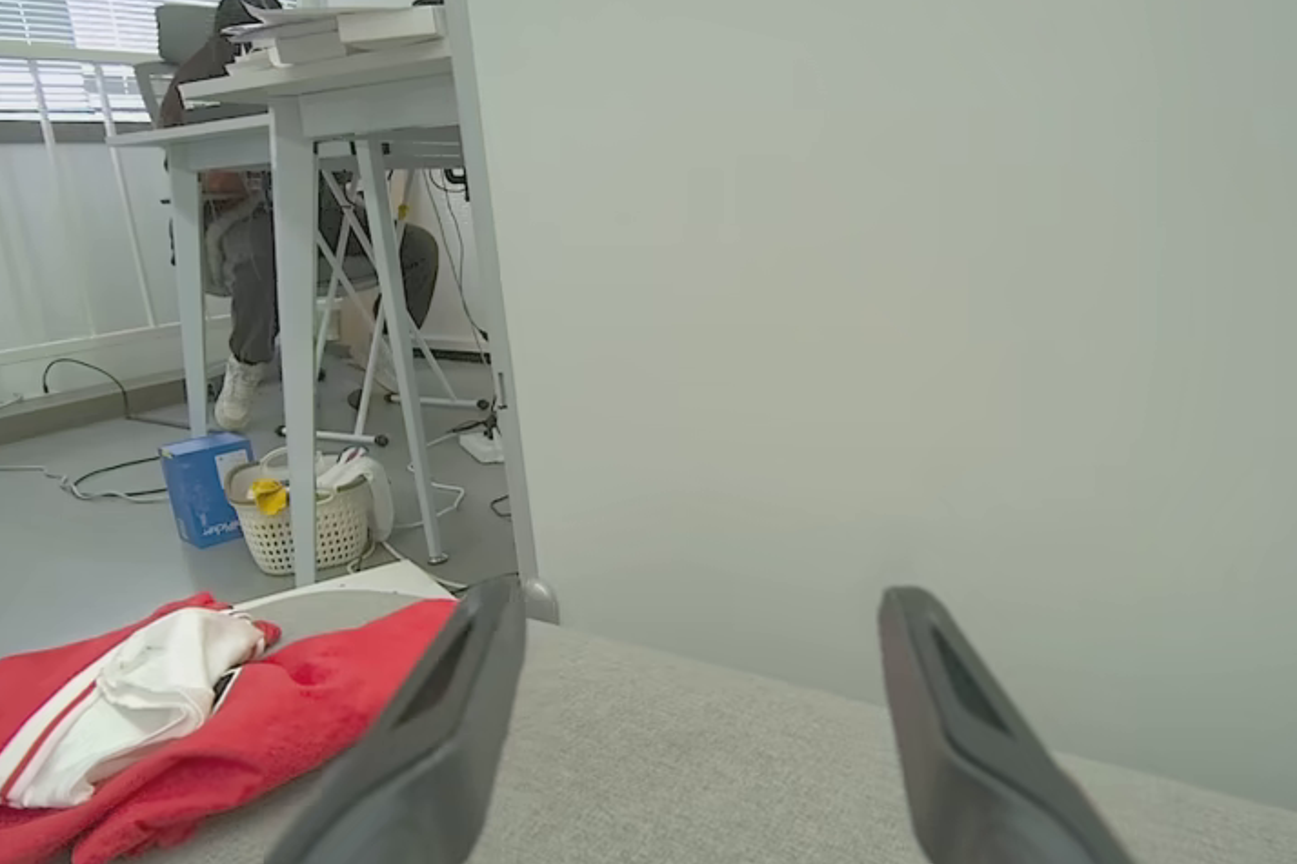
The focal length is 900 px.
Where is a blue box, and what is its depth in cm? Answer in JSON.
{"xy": [206, 459], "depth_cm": 153.7}
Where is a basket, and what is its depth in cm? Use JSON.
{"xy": [344, 508], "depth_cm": 141.6}
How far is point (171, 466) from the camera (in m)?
1.534
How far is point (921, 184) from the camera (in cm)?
51.5
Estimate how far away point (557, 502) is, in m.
0.782
